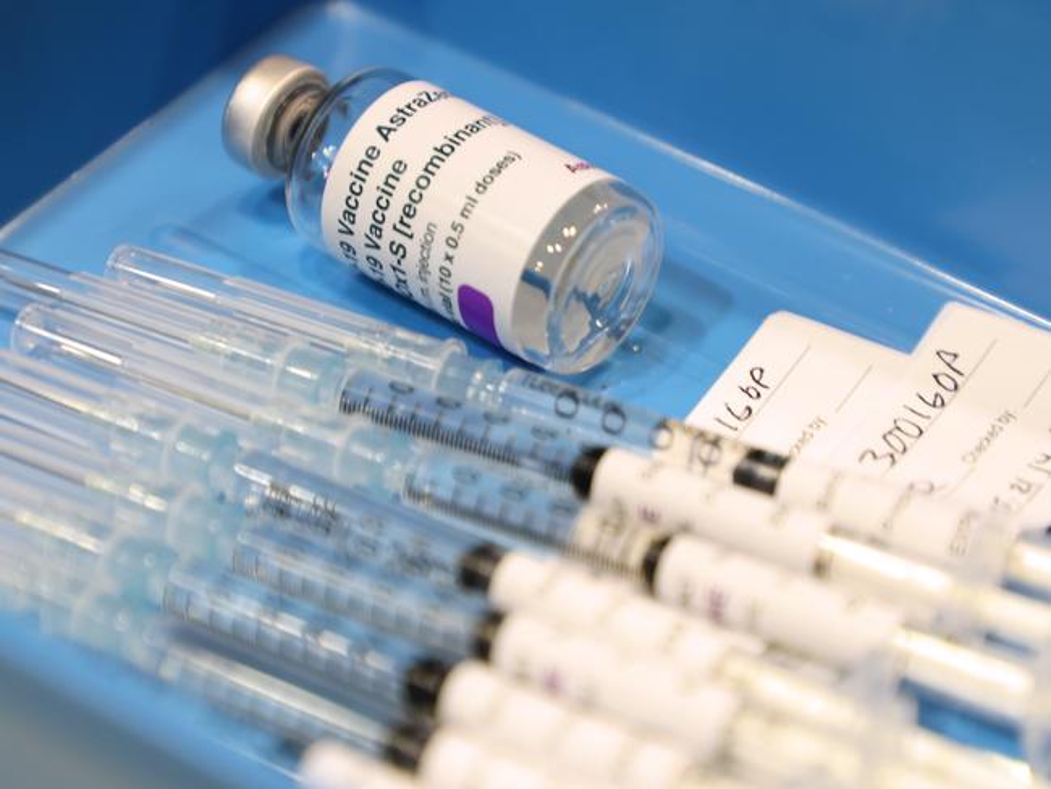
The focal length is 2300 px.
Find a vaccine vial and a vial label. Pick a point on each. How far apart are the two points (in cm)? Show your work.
Vaccine vial: at (453, 207), depth ≈ 26.4 cm
Vial label: at (445, 204), depth ≈ 26.4 cm
Gap in the image plane ≈ 0.1 cm
Depth gap = 26.4 - 26.4 = 0.0 cm
Total distance = sqrt(gap in the image plane^2 + depth gap^2) = sqrt(0.1^2 + 0.0^2) = 0.1 cm
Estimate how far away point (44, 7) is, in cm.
28.4
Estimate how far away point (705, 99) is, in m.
0.30
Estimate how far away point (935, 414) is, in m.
0.27
